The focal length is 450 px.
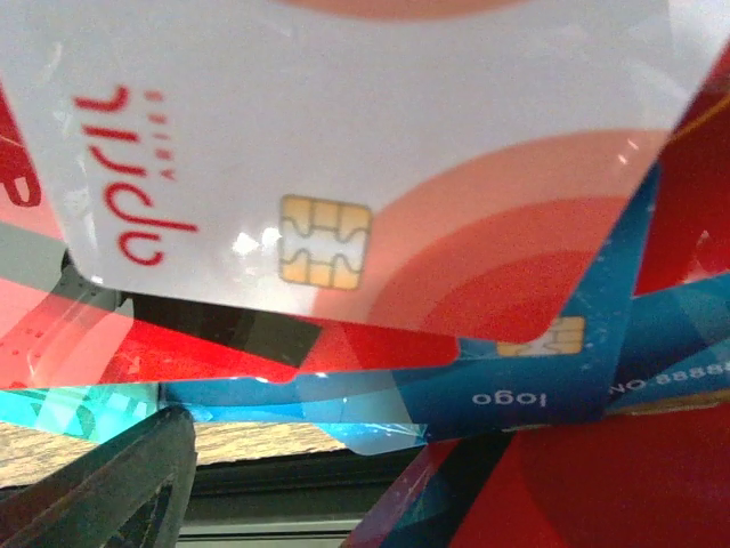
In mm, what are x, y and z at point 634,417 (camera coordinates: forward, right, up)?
(64, 40, -21)

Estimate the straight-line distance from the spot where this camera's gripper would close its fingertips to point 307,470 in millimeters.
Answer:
60

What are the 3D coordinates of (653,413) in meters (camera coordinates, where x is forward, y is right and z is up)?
(0.064, 0.042, -0.020)

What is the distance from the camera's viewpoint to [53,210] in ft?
0.15

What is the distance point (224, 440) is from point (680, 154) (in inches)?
4.04

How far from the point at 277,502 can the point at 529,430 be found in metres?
0.11

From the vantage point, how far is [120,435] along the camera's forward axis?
2.99 inches

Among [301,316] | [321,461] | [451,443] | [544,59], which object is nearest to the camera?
[544,59]

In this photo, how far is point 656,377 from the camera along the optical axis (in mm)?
59

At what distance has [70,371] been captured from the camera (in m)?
0.07

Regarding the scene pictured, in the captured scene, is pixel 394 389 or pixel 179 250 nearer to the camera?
pixel 179 250

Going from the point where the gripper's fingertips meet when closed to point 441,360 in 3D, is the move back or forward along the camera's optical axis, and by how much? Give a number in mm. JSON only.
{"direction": "back", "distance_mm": 34}

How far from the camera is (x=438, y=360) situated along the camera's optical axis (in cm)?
6.2

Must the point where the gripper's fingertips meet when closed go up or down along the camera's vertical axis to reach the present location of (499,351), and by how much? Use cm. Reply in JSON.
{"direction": "up", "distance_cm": 2.4}

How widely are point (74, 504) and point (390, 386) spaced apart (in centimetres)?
4.5

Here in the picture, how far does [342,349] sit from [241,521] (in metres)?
0.13

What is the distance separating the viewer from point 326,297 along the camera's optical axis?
0.169 ft

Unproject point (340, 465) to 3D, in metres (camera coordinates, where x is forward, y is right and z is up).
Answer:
(0.139, -0.007, -0.060)

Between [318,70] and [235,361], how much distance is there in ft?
0.15

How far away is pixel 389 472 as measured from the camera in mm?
132

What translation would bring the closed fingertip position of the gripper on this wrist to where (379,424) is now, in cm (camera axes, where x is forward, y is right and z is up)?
(-1.6, 0.1, 0.8)

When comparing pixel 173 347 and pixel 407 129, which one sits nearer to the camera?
pixel 407 129

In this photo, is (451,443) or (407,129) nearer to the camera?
(407,129)

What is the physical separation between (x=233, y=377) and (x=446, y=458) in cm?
3.8

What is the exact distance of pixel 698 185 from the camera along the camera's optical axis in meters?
0.04

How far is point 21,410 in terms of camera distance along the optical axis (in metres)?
0.10

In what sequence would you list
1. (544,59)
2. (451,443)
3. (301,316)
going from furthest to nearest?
(451,443) > (301,316) > (544,59)
